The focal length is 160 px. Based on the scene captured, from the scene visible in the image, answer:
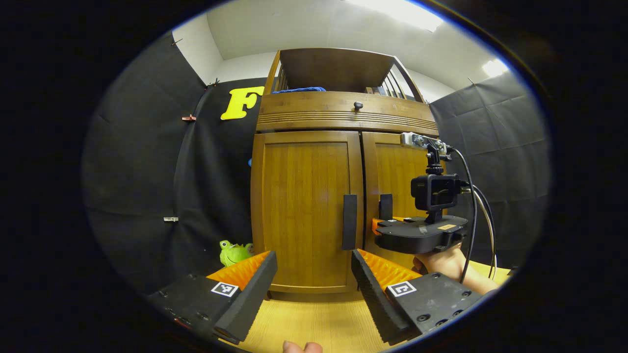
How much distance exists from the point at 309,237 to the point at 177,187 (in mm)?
847

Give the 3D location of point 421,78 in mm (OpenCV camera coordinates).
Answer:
(1213, -1268, 1076)

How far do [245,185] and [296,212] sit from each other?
0.574m

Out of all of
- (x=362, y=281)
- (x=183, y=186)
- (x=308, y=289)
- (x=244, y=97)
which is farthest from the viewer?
(x=244, y=97)

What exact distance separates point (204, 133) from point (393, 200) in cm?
107.2

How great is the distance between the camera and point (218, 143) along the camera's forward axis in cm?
81.5

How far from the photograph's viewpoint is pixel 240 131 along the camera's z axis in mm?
847

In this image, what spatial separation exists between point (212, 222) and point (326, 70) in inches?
46.12

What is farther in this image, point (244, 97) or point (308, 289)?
point (244, 97)

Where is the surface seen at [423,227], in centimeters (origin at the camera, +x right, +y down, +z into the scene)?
(15.9, 8.0, 17.3)

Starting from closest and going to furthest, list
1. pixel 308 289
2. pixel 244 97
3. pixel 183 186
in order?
pixel 308 289
pixel 183 186
pixel 244 97

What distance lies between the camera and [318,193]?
370 mm

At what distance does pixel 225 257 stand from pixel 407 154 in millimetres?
675

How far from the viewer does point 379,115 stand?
0.381 meters

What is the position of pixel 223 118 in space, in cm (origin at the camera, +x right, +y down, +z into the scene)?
(-57.9, -44.4, 83.2)

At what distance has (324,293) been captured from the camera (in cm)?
34.8

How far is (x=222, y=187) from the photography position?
0.801 metres

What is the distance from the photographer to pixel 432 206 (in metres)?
0.176

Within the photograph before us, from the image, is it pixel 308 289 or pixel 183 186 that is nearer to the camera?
pixel 308 289

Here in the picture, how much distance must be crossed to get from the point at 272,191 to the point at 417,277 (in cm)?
34.9

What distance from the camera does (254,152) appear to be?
1.235 ft

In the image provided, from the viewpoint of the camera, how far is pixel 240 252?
44.1 centimetres

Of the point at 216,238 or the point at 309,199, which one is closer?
the point at 309,199
